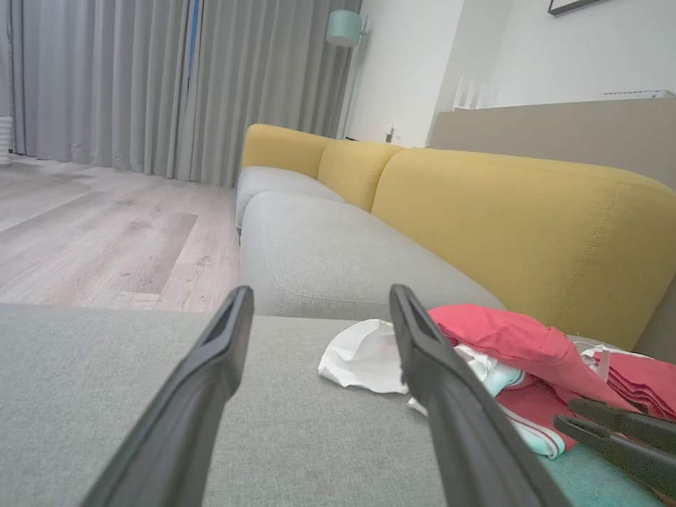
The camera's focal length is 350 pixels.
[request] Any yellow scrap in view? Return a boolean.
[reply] False
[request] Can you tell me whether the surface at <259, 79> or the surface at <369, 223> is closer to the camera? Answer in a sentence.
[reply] It looks like the surface at <369, 223> is nearer.
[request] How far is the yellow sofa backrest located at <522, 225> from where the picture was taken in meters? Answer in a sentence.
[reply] The depth is 0.85 meters.
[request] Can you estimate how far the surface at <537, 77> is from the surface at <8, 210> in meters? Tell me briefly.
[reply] About 2.59 meters.
